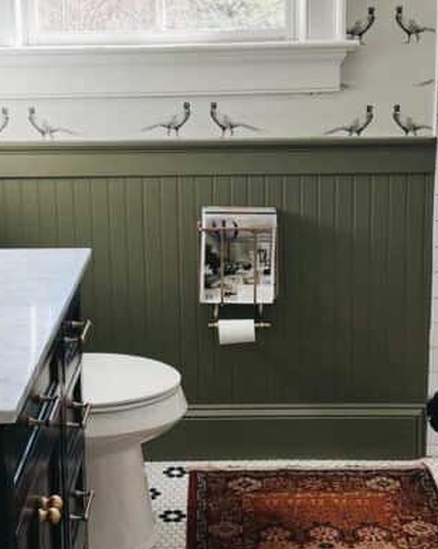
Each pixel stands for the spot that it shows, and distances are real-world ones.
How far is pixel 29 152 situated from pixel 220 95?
0.59 meters

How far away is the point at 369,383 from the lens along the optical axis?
3558 mm

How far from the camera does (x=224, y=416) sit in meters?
3.57

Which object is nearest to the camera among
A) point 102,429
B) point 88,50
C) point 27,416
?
point 27,416

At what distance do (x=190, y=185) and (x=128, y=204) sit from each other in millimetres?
197

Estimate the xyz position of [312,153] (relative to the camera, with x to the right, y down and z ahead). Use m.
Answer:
(0.28, -0.36, 3.41)

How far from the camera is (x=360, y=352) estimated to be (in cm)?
354

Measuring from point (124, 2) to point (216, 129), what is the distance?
0.46 m

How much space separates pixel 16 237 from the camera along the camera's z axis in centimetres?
348

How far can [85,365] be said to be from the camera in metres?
3.04

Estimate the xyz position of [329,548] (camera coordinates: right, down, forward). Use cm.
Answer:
(29, 71, 304)

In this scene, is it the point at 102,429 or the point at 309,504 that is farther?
the point at 309,504

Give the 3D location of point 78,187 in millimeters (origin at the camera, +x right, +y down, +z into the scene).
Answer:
(-421, -260, 3442)

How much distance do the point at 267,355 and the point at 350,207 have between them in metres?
0.52

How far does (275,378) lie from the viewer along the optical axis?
140 inches

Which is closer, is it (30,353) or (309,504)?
(30,353)

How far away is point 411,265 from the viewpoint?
11.4ft

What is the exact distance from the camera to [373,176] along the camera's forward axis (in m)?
3.42

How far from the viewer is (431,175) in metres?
3.41

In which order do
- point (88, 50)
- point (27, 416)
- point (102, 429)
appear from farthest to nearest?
point (88, 50), point (102, 429), point (27, 416)

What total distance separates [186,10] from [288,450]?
1.37 meters

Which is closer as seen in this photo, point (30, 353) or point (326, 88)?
point (30, 353)

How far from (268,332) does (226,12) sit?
969mm
